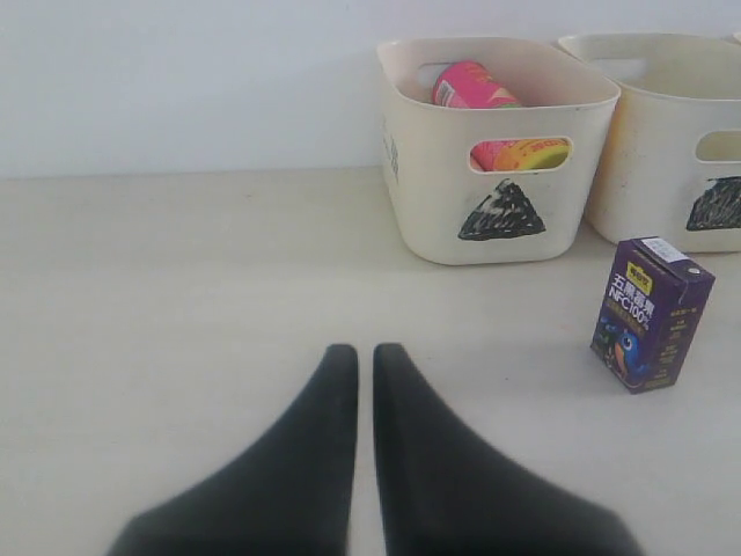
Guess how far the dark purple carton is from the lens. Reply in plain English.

From where the picture was taken, the dark purple carton is about 0.34 m away.

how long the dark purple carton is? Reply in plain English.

The overall length of the dark purple carton works out to 0.09 m.

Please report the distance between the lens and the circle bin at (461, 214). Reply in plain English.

The circle bin at (461, 214) lies at roughly 0.46 m from the camera.

